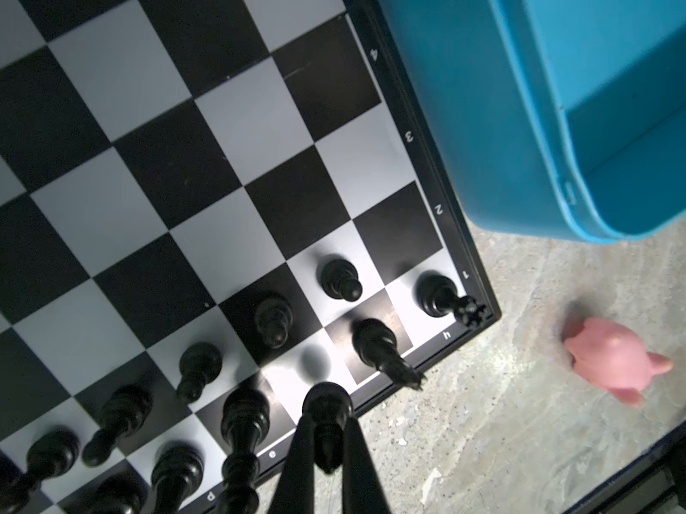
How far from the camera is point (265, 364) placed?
0.12 metres

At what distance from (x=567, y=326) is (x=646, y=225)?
92 mm

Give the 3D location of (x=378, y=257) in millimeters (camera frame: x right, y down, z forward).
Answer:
(15, 1, 126)

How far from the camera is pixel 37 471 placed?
0.09 meters

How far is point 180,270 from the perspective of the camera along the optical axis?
0.11 metres

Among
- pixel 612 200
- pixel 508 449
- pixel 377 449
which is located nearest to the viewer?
pixel 612 200

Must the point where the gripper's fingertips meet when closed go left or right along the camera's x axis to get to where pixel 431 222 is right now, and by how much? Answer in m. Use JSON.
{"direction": "right", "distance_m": 0.046}

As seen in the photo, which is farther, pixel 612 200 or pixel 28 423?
pixel 612 200

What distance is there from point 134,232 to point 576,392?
254 millimetres

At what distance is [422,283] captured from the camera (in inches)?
5.21

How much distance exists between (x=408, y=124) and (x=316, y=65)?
1.66 inches

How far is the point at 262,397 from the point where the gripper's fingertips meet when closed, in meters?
0.04

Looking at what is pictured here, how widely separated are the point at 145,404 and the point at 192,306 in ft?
0.13

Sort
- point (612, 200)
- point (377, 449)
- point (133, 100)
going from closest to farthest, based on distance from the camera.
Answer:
point (133, 100) < point (612, 200) < point (377, 449)

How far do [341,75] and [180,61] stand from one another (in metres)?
0.06

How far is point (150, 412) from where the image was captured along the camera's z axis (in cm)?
11.0

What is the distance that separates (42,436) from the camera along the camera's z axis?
3.99 inches

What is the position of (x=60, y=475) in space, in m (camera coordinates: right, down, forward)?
(-0.107, 0.077, 0.099)

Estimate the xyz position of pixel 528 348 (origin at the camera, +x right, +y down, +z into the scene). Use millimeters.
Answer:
(107, 50, 174)

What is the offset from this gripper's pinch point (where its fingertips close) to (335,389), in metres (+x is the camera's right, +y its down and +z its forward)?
(0.004, -0.007, 0.015)

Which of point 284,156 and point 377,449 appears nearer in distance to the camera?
point 284,156

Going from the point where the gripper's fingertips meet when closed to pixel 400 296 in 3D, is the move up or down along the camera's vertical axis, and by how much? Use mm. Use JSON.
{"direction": "up", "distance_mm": 36}

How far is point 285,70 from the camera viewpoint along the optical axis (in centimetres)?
10.7

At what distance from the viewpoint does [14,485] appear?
0.09 m

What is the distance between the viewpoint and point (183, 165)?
0.335ft

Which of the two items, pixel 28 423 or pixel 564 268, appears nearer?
pixel 28 423

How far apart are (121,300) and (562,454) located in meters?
0.26
